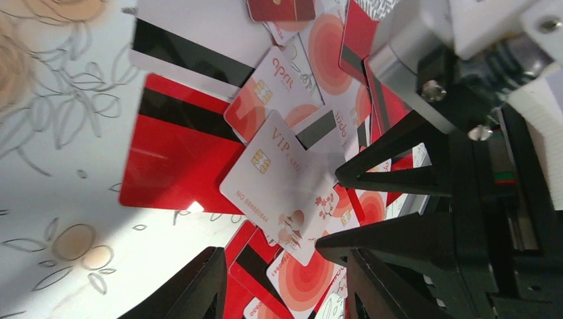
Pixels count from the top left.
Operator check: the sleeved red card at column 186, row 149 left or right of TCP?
left
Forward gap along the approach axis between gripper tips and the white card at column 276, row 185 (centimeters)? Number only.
7.1
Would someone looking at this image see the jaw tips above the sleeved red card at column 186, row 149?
no
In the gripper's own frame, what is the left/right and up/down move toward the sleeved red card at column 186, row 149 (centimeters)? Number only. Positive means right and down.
(-4.5, -2.1)
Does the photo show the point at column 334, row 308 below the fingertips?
yes
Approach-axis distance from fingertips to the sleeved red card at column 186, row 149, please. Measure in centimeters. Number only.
4.5
